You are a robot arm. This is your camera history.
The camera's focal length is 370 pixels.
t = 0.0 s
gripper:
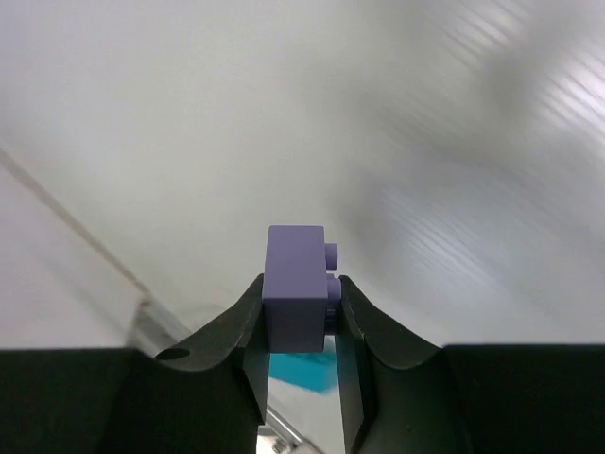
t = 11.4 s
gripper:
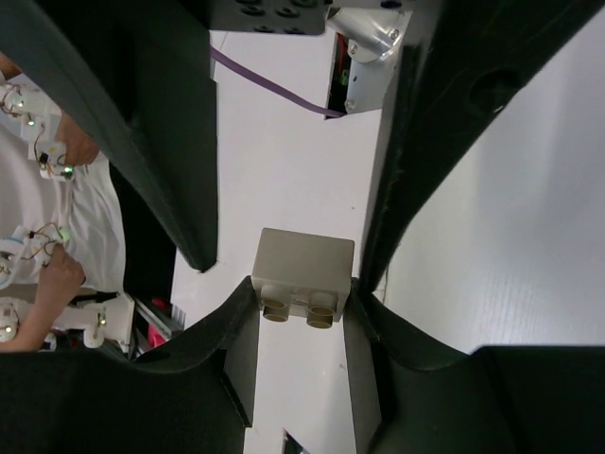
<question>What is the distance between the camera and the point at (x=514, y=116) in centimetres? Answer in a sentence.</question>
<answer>That's 29.2 centimetres.</answer>
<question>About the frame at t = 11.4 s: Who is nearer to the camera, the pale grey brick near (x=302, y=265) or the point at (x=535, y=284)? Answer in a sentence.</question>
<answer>That would be the pale grey brick near (x=302, y=265).</answer>
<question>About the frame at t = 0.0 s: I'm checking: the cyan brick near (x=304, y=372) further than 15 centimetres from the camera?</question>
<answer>Yes.</answer>
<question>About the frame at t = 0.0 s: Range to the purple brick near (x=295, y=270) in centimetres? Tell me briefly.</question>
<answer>11.4 centimetres from the camera.</answer>
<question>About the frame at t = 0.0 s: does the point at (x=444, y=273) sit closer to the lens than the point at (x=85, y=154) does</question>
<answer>Yes.</answer>
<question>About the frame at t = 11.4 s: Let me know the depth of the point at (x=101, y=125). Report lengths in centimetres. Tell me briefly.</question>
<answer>7.9 centimetres, roughly.</answer>
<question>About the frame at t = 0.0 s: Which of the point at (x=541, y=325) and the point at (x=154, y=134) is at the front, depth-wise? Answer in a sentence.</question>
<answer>The point at (x=541, y=325) is the nearer one.</answer>
